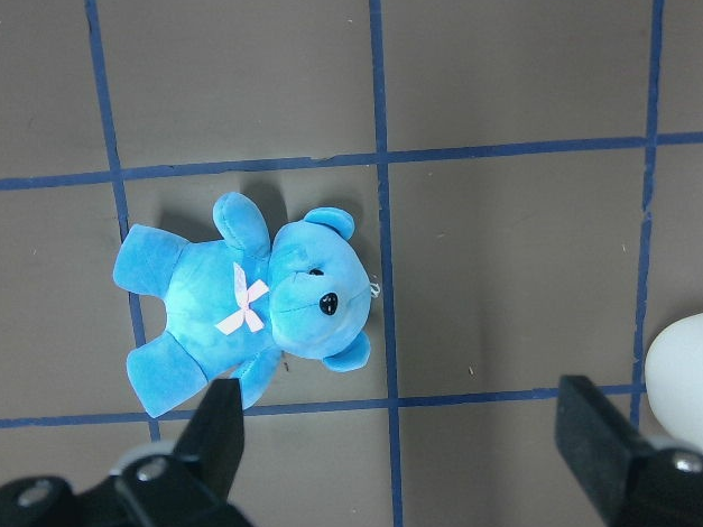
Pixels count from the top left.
Question: How far are the spot at pixel (675, 437) and the teddy at (246, 303) from each other? (Unit: mm)
Answer: 412 mm.

Question: Along the viewing direction, how far away is the teddy at (246, 303)? (Unit: mm)
Answer: 416 mm.

Question: How much is the distance from the spot at pixel (469, 196) to the spot at pixel (278, 64)? (Unit: mm)
Answer: 204 mm.

